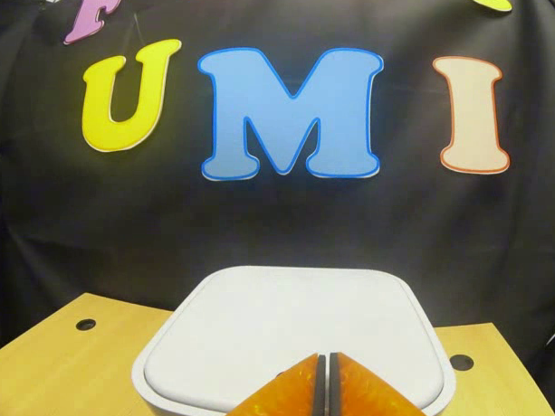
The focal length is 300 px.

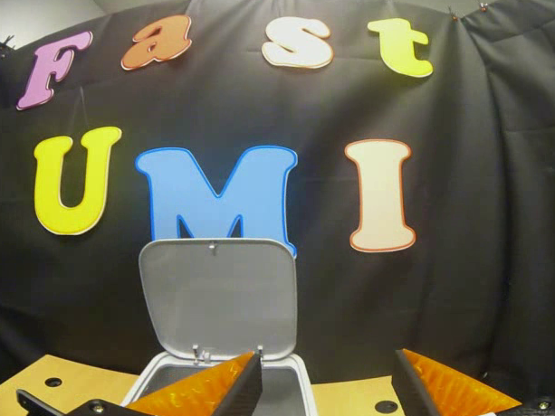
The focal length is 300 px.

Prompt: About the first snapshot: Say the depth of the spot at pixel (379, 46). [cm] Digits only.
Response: 45.1

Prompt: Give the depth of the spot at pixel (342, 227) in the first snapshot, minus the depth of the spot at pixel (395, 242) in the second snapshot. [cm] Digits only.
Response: -9.9

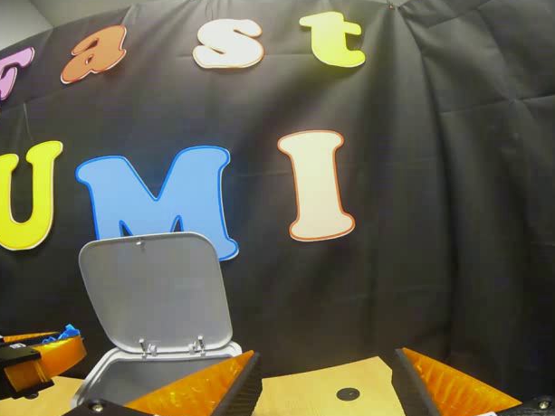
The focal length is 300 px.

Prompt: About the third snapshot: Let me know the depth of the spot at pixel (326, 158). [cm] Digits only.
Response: 69.7

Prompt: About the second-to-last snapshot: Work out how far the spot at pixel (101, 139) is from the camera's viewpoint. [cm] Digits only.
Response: 60.9

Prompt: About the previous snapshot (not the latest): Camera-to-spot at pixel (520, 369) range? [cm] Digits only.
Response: 45.6

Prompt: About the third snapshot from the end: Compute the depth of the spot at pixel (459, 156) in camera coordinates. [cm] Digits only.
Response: 47.4

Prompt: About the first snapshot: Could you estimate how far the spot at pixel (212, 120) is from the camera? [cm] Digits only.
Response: 52.4

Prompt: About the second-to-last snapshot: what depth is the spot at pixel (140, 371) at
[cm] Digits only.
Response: 59.3

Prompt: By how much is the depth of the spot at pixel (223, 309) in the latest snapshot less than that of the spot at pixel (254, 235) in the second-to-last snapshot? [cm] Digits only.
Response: 22.8

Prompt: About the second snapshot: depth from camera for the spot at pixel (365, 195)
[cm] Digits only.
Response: 63.6

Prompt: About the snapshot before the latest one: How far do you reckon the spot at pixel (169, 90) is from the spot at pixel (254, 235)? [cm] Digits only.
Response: 45.2

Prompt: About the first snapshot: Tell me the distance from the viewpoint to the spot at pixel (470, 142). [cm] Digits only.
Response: 46.3

